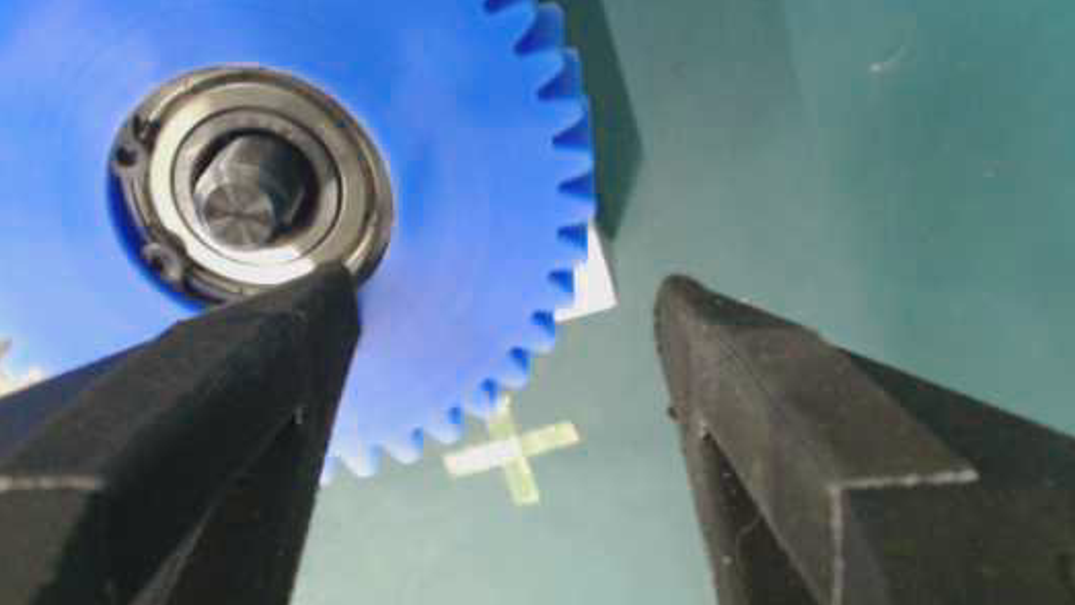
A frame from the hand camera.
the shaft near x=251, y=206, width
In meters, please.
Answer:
0.014 m
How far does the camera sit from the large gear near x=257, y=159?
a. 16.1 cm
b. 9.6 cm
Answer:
a.
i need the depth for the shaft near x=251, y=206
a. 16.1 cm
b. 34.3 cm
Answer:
a.
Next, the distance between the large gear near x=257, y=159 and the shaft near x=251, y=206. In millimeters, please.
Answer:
6 mm
